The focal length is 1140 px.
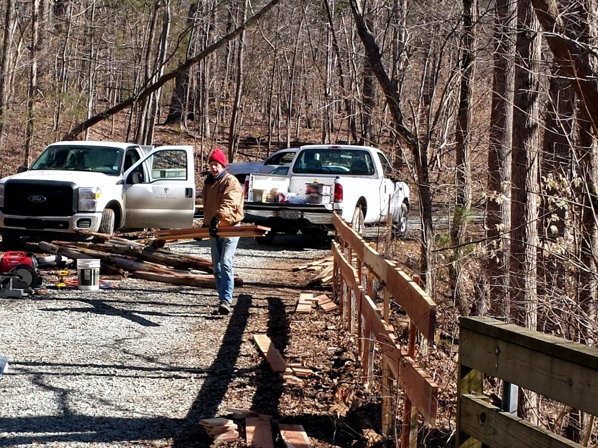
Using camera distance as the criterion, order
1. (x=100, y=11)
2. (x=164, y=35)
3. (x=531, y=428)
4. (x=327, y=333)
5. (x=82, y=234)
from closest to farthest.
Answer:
(x=531, y=428), (x=327, y=333), (x=82, y=234), (x=164, y=35), (x=100, y=11)

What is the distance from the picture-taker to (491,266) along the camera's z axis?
41.1ft

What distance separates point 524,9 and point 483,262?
2687 mm

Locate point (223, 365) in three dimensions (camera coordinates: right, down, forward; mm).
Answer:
(-739, 1383, 11124)

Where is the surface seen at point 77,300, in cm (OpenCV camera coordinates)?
(-295, 102, 1501)

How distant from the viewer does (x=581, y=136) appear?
11.5 meters

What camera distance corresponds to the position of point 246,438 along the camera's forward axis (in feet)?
27.0

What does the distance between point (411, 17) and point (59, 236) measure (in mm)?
11362

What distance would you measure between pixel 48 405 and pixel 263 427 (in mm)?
2054

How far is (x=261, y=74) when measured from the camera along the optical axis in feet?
151

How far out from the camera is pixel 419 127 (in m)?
17.3

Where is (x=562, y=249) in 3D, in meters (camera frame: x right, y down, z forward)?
(1.89, 0.20, 8.63)

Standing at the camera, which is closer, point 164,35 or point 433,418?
point 433,418

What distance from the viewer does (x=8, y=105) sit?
30898mm

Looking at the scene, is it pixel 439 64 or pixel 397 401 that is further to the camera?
pixel 439 64

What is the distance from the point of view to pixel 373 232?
21050 mm

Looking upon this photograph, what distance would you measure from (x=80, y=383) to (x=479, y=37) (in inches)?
340

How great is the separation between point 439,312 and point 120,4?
24.0 m

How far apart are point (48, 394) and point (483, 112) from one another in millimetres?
22739

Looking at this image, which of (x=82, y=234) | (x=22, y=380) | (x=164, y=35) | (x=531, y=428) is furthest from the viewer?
(x=164, y=35)

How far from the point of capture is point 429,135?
14.4 meters

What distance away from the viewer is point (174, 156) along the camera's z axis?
21.2 m

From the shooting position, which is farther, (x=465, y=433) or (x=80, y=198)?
(x=80, y=198)
